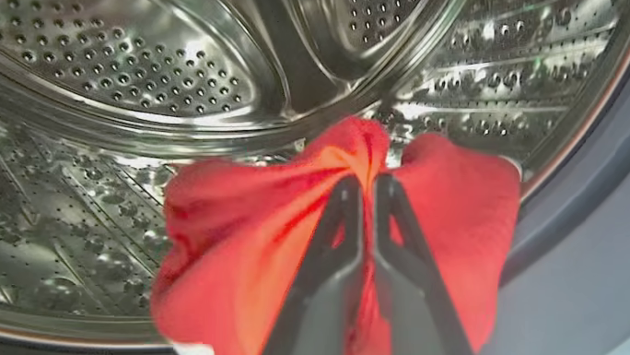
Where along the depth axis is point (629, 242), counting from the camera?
192 millimeters
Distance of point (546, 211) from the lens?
236 millimeters
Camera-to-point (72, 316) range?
217 millimeters
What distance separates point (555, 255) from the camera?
221 millimeters
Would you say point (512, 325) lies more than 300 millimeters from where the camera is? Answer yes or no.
no
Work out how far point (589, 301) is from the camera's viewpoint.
200 millimeters
